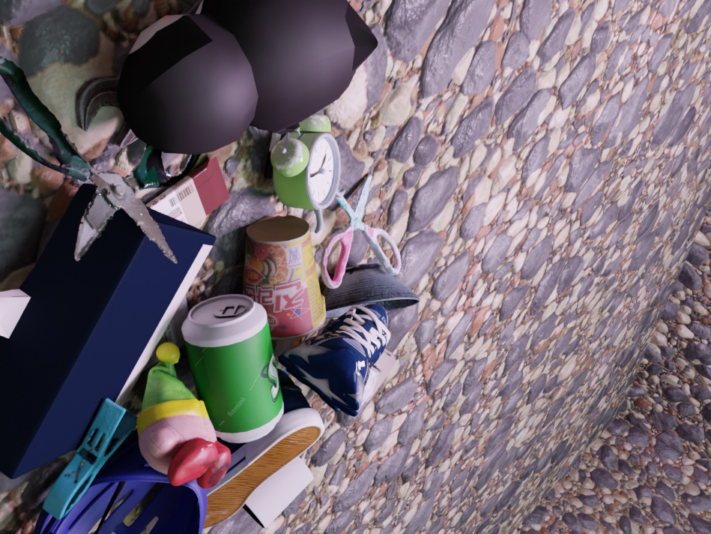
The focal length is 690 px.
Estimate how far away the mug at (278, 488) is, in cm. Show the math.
Edge pixels: (252, 517), (305, 464)
Real size ≈ 10.8 cm
Apparent size = √((305 − 252)² + (517 − 464)²) = 75 px
Distance = focal length × real size / apparent size = 690 × 10.8 / 75 = 99.4 cm
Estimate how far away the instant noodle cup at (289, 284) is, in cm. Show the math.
Edge pixels: (268, 216), (293, 338)
Real size ≈ 13.6 cm
Apparent size = √((293 − 268)² + (338 − 216)²) = 125 px
Distance = focal length × real size / apparent size = 690 × 13.6 / 125 = 75.1 cm
